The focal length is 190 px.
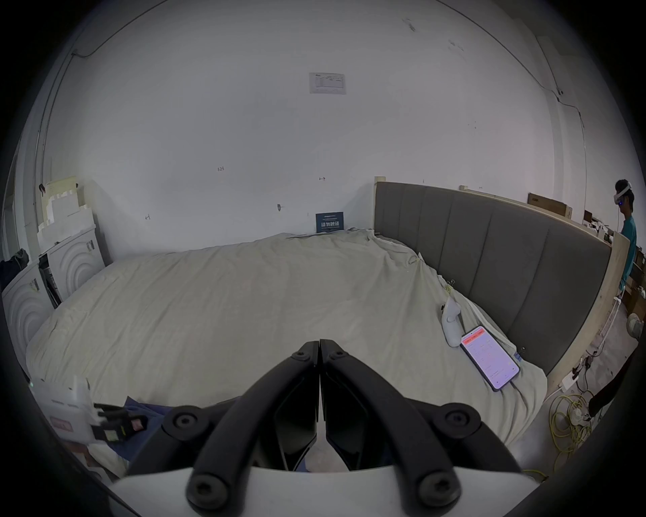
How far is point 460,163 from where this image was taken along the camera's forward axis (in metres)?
1.180

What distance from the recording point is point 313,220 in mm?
1195

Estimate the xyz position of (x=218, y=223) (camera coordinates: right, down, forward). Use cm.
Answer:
(-66.4, -22.7, 108.6)

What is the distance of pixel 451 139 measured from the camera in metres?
1.087

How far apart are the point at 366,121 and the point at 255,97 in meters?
0.702

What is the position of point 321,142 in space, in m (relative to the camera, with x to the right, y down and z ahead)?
(-0.010, -0.695, 1.010)

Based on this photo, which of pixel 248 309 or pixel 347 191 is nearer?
pixel 248 309

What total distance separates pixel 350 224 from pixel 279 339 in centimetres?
97.2

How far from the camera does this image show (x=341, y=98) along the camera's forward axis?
2.962ft

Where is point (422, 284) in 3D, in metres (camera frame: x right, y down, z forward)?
(0.306, 0.078, 0.542)

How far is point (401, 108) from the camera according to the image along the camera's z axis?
96.4 centimetres

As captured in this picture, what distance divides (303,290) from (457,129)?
1681 mm

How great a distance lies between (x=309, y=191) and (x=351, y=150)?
373 mm

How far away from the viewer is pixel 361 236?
1002mm

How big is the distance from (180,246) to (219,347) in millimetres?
1067

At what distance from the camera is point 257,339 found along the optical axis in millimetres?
408

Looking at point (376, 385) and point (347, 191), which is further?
point (347, 191)

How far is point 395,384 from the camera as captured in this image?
0.290 metres

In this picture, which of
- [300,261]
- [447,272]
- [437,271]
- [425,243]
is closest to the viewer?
[447,272]

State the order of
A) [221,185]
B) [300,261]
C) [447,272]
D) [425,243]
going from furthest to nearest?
1. [221,185]
2. [300,261]
3. [425,243]
4. [447,272]

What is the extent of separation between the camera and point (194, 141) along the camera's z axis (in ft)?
2.794

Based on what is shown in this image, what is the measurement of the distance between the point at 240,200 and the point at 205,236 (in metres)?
0.339

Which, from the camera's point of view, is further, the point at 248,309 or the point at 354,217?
the point at 354,217
